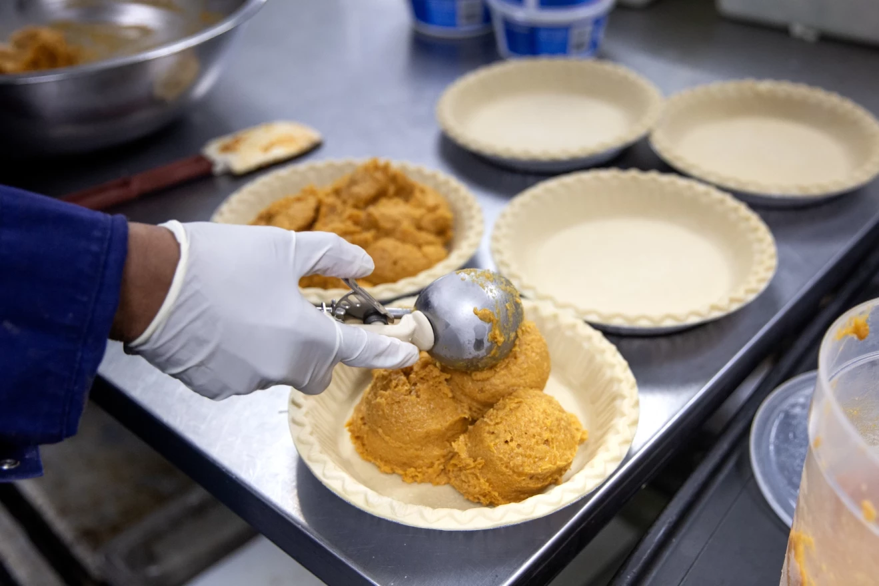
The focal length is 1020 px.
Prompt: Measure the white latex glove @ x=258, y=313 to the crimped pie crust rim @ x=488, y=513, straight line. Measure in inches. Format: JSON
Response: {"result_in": 7.8}

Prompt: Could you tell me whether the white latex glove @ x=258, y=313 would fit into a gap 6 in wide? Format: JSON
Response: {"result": true}

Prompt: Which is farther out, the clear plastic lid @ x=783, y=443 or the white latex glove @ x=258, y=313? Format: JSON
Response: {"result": "clear plastic lid"}

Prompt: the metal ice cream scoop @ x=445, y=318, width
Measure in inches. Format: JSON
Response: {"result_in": 2.5}

